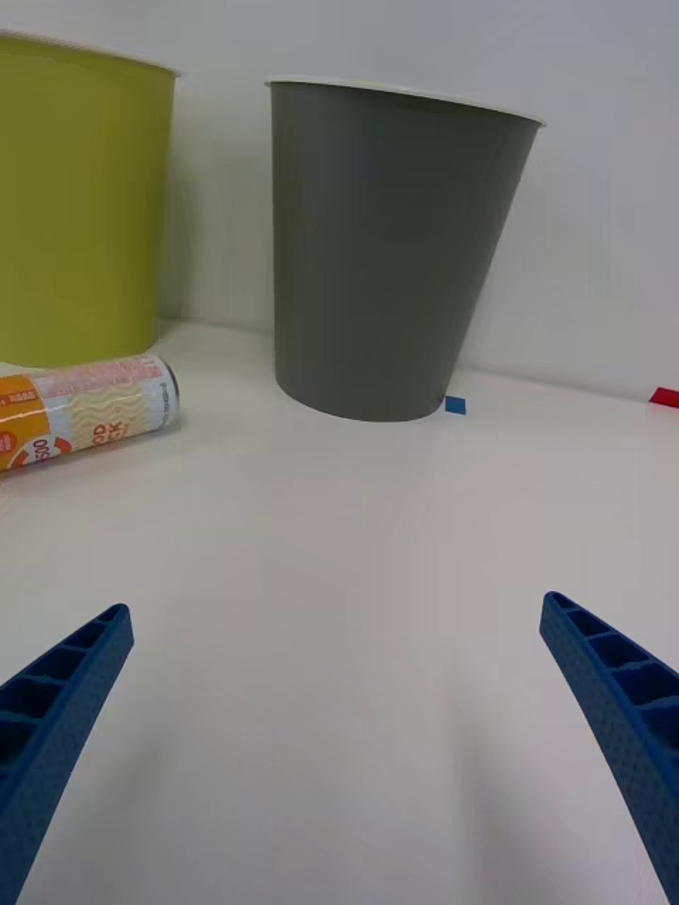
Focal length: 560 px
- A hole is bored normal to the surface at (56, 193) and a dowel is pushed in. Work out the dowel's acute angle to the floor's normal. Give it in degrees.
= 83
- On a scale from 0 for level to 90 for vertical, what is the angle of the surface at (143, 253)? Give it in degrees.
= 83
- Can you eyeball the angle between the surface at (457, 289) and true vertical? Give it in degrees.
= 5
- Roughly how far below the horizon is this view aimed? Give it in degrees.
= 29
